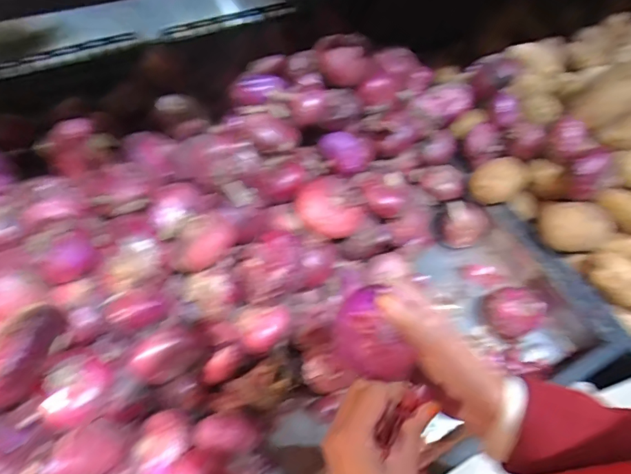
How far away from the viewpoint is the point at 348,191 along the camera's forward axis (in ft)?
2.019

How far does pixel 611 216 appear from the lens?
0.689 metres

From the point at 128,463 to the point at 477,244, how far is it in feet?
1.998

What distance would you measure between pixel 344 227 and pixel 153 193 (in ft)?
0.823

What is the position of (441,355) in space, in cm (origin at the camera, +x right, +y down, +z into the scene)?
(10.0, 9.4, 35.1)

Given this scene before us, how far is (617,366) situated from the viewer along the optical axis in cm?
65.7

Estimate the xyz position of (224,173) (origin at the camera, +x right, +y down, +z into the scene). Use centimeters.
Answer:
(-12.5, -8.7, 61.0)

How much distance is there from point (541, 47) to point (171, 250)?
0.917 m

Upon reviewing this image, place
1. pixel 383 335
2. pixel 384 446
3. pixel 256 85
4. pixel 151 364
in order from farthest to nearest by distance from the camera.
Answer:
1. pixel 256 85
2. pixel 151 364
3. pixel 383 335
4. pixel 384 446

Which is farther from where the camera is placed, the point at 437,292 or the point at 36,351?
the point at 437,292

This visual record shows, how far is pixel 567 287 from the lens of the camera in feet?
2.278

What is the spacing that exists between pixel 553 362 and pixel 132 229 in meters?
0.644

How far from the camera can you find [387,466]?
0.301 m

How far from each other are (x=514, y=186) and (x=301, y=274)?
41.8cm

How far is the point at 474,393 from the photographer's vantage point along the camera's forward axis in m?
0.350

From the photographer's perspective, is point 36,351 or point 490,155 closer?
point 36,351

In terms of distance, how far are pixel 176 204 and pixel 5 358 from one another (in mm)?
262

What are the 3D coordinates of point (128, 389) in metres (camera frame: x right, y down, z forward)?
(-0.211, 0.172, 0.500)

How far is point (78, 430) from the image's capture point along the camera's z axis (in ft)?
1.431

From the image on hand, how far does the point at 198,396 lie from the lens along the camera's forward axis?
528 millimetres

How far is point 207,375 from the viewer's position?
1.711ft

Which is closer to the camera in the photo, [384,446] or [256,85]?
[384,446]

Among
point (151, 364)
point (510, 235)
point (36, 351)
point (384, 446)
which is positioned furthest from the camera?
point (510, 235)
